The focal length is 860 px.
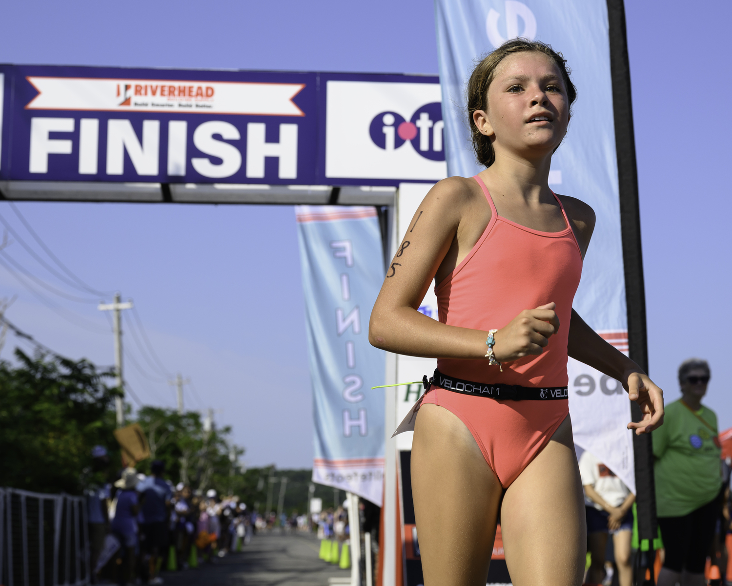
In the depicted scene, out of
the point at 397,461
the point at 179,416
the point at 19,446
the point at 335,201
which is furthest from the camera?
the point at 179,416

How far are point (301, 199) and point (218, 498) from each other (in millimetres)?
56654

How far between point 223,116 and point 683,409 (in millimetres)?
3898

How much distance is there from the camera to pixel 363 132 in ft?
21.4

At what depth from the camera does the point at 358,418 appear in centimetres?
916

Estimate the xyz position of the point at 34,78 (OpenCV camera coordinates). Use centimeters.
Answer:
(-241, -156, 628)

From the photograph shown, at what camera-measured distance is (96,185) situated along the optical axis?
6434 millimetres

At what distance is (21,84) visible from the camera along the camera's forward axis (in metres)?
6.27

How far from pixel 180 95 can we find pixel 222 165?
600mm

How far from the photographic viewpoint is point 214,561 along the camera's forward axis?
23.5 metres

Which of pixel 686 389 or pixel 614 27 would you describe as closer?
pixel 614 27

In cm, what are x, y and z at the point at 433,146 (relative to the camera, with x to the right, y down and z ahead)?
(52, -112, 659)

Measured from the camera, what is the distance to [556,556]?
6.17ft

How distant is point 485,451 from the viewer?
199 centimetres

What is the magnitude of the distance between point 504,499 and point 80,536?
1124cm

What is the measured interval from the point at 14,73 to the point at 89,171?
886 mm

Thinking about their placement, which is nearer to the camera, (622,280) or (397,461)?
(622,280)

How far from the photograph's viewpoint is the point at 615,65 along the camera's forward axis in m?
4.19

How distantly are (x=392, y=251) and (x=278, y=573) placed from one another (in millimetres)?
11053

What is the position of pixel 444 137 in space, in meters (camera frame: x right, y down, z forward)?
(0.43, -0.84, 4.66)

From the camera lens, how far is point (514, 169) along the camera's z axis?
223 cm

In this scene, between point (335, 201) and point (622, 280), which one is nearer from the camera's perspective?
point (622, 280)

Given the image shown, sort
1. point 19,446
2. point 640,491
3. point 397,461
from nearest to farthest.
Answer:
1. point 640,491
2. point 397,461
3. point 19,446
